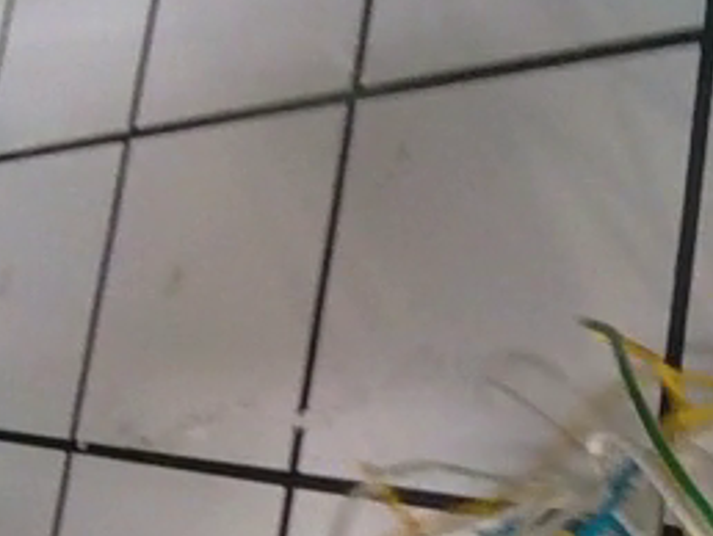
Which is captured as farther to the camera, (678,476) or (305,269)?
(305,269)

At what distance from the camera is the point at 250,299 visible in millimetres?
296

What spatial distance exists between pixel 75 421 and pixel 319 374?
0.343 feet

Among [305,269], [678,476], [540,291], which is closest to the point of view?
[678,476]

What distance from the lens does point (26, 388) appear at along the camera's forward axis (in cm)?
36.4

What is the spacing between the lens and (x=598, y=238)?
225 millimetres

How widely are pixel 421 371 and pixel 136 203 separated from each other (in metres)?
0.13

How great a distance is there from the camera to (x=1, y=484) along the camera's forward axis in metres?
0.36

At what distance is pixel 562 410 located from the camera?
0.22 m

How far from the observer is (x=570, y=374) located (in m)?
0.22

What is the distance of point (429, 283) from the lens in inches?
10.00

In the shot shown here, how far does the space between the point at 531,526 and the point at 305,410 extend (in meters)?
0.08

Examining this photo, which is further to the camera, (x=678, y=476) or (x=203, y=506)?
(x=203, y=506)

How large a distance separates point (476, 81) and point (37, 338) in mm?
184

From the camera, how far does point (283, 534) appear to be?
26.6 cm

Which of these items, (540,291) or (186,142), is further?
(186,142)

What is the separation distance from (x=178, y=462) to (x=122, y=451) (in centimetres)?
2.7

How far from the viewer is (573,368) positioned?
221 mm

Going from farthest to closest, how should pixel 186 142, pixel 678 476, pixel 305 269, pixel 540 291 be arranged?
pixel 186 142
pixel 305 269
pixel 540 291
pixel 678 476

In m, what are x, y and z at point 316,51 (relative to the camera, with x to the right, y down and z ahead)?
(-0.011, -0.058, 0.304)

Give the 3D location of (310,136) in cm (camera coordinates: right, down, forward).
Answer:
(-1.2, -3.4, 29.6)

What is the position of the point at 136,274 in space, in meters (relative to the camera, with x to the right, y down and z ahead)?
(-0.066, 0.003, 0.336)

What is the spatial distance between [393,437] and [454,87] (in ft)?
0.28
